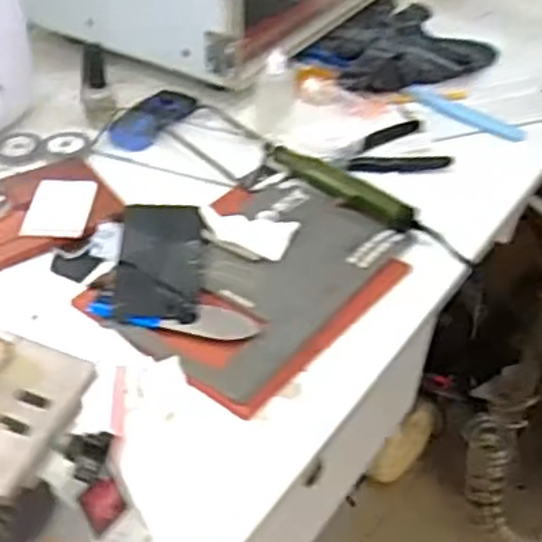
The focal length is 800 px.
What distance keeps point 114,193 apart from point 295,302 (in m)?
0.198

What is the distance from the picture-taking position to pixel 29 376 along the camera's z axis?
1.094 feet

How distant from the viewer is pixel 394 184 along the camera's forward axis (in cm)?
70.5

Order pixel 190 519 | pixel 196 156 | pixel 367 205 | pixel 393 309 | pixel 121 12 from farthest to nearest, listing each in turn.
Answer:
pixel 121 12
pixel 196 156
pixel 367 205
pixel 393 309
pixel 190 519

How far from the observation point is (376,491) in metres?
1.348

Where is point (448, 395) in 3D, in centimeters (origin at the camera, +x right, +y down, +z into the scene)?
(27.9, 20.1, 131.8)

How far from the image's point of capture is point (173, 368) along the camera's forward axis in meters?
0.530

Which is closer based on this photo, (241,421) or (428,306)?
(241,421)

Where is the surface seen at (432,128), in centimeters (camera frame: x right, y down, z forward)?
(14.5, -12.9, 77.6)

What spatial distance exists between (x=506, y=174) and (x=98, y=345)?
38.2 cm

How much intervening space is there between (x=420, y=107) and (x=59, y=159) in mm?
346

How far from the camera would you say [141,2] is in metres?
0.798

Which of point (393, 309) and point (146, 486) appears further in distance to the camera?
point (393, 309)

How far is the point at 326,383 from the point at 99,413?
5.95 inches

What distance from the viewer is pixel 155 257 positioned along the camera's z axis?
61.8cm

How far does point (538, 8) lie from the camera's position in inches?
37.48

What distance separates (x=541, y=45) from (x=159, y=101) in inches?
15.82

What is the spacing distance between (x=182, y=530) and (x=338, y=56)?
22.69 inches

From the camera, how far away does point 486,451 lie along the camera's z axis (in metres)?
1.192

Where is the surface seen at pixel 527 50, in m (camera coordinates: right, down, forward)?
(0.259, -0.223, 0.887)

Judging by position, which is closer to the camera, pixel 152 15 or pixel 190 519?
pixel 190 519

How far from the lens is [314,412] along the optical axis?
1.693ft

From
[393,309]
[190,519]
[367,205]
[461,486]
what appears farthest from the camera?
[461,486]
